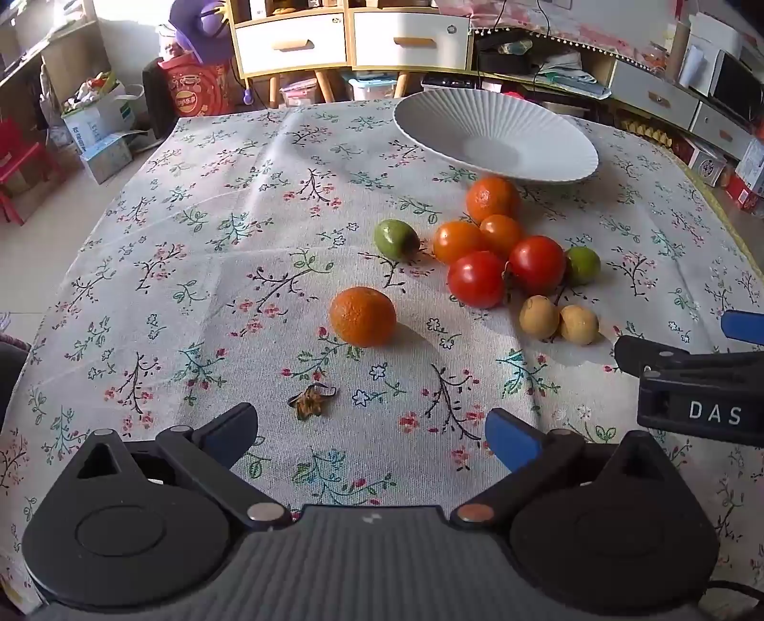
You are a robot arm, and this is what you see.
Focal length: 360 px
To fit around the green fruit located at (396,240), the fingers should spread 2.7cm.
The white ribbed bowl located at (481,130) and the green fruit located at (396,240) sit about 22.4cm from each other.
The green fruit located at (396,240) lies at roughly 22.6cm from the camera.
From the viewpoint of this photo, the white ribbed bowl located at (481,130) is 33.9cm away.
